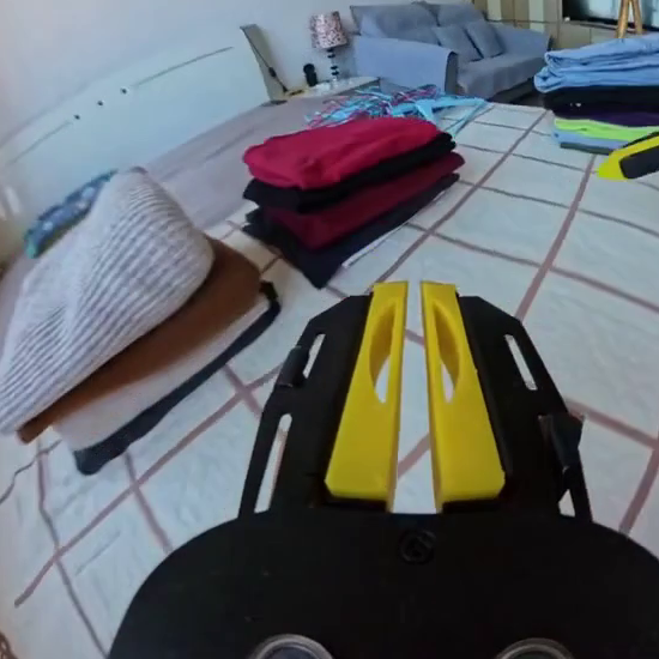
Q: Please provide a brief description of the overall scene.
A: The photo shows a bed with a pale cover patterned with crossing lines, on which several stacks of folded fabric items have been placed. A black gripper with yellow fingers extends into the foreground, and part of another yellow and black device is visible at the right edge. A sofa with cushions and a lamp can be seen in the background.
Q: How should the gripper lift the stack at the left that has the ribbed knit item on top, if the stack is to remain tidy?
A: Support the stack from beneath and keep it level while lifting slowly, so that the layers do not slide apart.
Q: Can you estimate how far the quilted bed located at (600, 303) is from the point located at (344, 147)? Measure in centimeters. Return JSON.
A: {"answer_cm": 41.7}
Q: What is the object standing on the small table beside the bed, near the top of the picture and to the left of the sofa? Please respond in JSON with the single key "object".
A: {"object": "table lamp"}
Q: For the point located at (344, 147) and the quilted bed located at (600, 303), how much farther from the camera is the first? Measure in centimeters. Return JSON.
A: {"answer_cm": 13.7}
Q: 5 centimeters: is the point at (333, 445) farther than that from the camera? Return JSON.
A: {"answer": true}
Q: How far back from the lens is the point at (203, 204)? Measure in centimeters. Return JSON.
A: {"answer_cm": 87.6}
